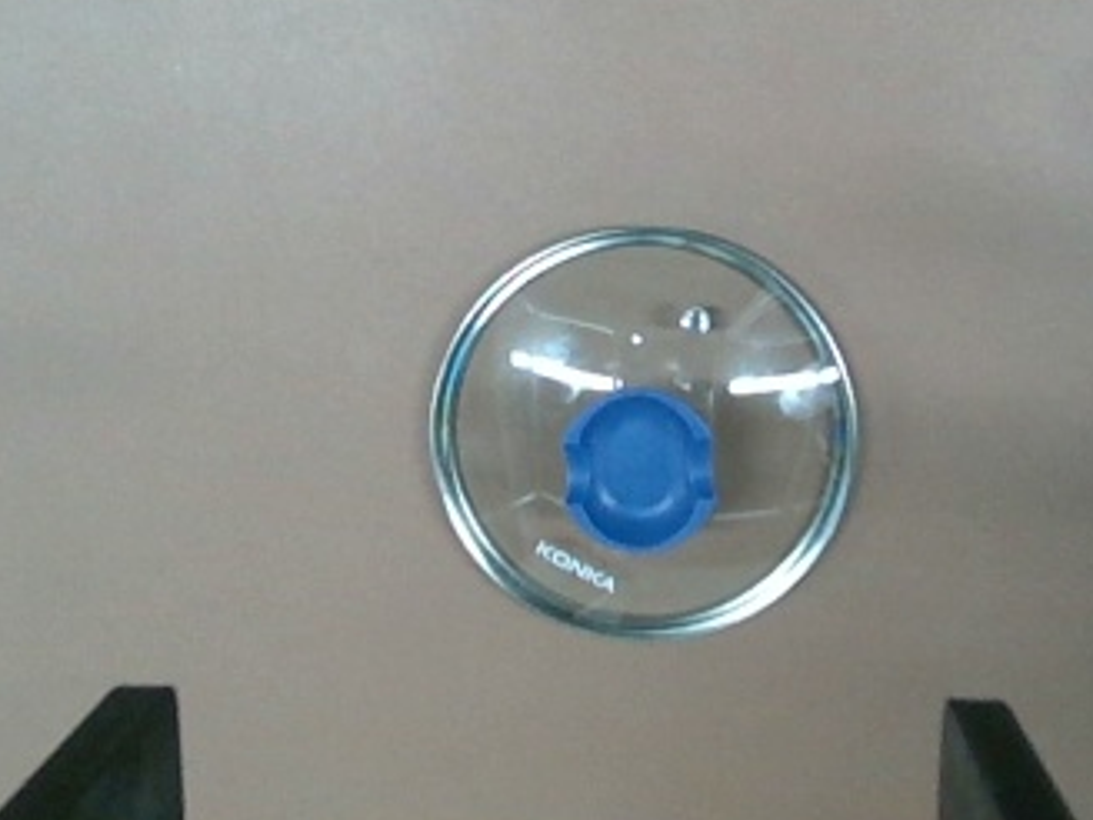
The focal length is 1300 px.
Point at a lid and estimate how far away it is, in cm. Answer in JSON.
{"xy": [641, 438], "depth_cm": 47.5}
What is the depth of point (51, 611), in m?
0.55
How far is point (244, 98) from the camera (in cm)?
51.9
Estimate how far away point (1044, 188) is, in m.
0.52
